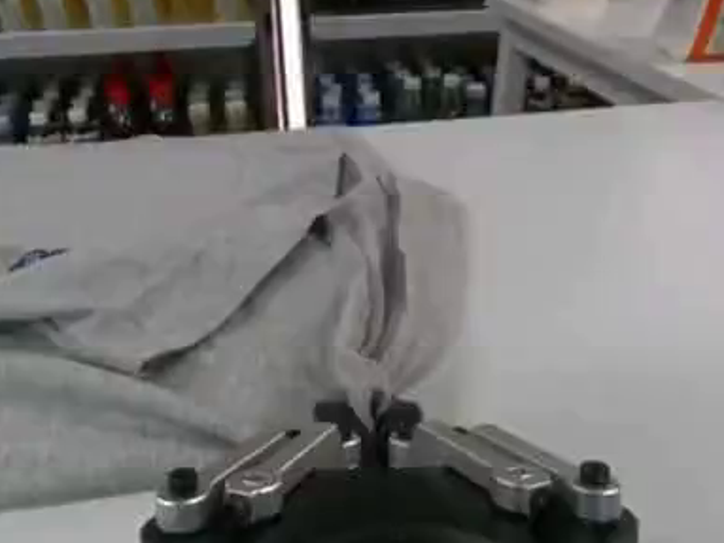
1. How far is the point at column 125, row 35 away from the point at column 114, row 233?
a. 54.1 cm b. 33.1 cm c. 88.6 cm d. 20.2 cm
c
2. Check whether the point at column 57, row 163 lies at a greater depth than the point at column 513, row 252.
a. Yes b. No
a
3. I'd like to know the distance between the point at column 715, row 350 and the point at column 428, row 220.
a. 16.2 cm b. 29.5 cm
a
